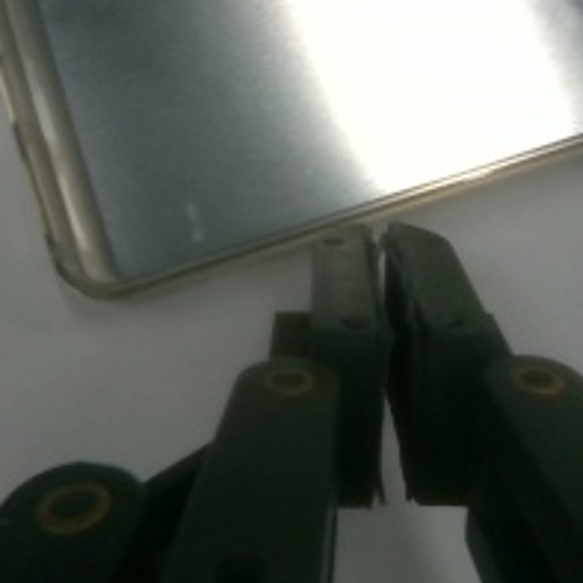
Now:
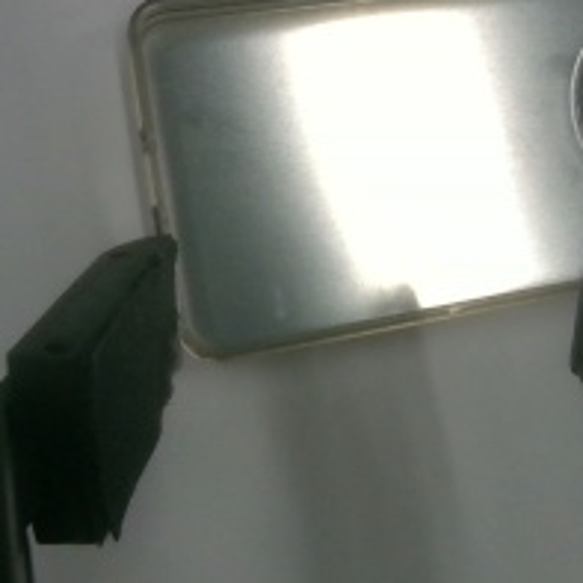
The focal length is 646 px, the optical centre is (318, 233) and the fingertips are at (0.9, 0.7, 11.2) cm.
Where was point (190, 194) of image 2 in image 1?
[68, 103]
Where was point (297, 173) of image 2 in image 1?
[203, 61]
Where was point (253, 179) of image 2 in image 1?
[149, 77]
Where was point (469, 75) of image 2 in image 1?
out of view
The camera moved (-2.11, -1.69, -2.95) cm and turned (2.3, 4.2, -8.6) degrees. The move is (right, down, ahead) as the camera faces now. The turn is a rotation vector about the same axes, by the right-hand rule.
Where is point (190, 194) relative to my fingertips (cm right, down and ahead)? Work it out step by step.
In image 1: (68, 103)
Lens distortion: small
Without the rotation = (68, 103) rotated by (-2.3, -4.2, 8.6) degrees = (36, 86)
Parallax in x = 36 − 190 = -154 px
Pixels from centre = 36 − 318 = -282 px
Depth = (focal length × move right − pixels from centre × move ahead) ÷ parallax = (646 × (-2.11) − (-282) × (-2.95)) ÷ (-154) = (-1363.06 − 831.9) ÷ (-154) = -2194.96 ÷ (-154) = 14.3 cm
Right of the camera = (x − centre x) × depth ÷ focal length = (190 − 318) × 14.3 ÷ 646 = -2.8 cm
Down from the camera = (y − centre y) × depth ÷ focal length = (194 − 233) × 14.3 ÷ 646 = -0.9 cm
From the fingertips = (right, down, depth) − fingertips = (-2.8, -0.9, 14.3) − (0.9, 0.7, 11.2) = (-3.7, -1.6, 3.1) cm
Between the fingers? no
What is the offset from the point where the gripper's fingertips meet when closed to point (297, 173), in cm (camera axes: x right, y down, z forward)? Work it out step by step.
In image 1: (203, 61)
Lens distortion: small
Without the rotation = (203, 61) rotated by (-2.3, -4.2, 8.6) degrees = (180, 67)
Parallax in x = 180 − 297 = -117 px
Pixels from centre = 180 − 318 = -138 px
Depth = (focal length × move right − pixels from centre × move ahead) ÷ parallax = (646 × (-2.11) − (-138) × (-2.95)) ÷ (-117) = (-1363.06 − 407.1) ÷ (-117) = -1770.16 ÷ (-117) = 15.1 cm
Right of the camera = (x − centre x) × depth ÷ focal length = (297 − 318) × 15.1 ÷ 646 = -0.5 cm
Down from the camera = (y − centre y) × depth ÷ focal length = (173 − 233) × 15.1 ÷ 646 = -1.4 cm
From the fingertips = (right, down, depth) − fingertips = (-0.5, -1.4, 15.1) − (0.9, 0.7, 11.2) = (-1.4, -2.1, 3.9) cm
Between the fingers? no
